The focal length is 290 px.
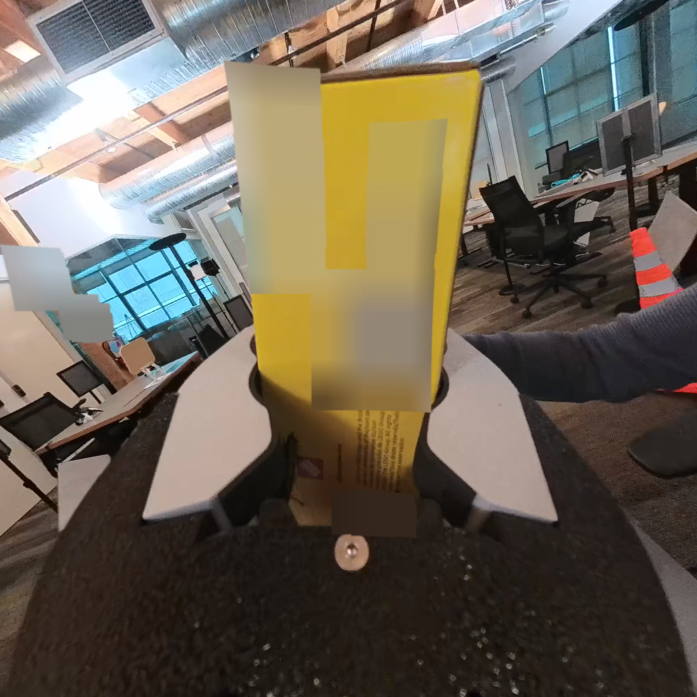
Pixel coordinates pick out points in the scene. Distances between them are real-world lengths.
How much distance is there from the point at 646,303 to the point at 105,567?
5.916 ft

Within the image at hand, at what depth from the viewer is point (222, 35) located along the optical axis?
189.5cm

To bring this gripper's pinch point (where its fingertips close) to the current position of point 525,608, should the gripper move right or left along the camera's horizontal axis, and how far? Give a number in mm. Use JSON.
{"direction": "right", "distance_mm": 26}

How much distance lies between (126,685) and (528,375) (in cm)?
43.2

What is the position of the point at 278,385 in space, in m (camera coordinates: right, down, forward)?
(-0.023, 0.012, 0.095)

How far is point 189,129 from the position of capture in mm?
4335

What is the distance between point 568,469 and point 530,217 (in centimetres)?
260.6

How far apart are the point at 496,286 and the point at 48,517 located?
16.734ft

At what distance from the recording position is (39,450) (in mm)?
1973

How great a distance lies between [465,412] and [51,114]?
10.254ft

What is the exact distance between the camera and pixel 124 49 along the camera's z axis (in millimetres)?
1698

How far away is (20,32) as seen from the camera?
6.189 ft

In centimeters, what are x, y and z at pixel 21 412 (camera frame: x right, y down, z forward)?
(-265.7, 51.8, 238.0)

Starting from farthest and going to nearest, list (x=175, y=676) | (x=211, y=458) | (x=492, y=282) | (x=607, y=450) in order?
(x=492, y=282)
(x=607, y=450)
(x=211, y=458)
(x=175, y=676)

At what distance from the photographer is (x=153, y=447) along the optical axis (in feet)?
0.234

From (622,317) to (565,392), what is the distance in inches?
5.04

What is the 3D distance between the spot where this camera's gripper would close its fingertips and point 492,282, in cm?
386.9

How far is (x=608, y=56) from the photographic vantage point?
4.883 m

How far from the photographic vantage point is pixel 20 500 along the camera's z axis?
9.803ft

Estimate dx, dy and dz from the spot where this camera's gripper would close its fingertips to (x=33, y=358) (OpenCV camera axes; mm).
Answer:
(-3948, 135, 3526)

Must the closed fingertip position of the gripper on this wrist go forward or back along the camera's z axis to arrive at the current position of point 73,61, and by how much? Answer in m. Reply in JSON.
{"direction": "forward", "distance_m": 1.556}

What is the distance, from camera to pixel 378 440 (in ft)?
0.317

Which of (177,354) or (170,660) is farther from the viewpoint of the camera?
(177,354)

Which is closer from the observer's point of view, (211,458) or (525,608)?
(525,608)

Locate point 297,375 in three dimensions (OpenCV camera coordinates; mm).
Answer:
(-16, 9, 93)

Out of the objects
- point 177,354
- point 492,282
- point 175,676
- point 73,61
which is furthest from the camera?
point 177,354

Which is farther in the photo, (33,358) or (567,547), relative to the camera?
(33,358)
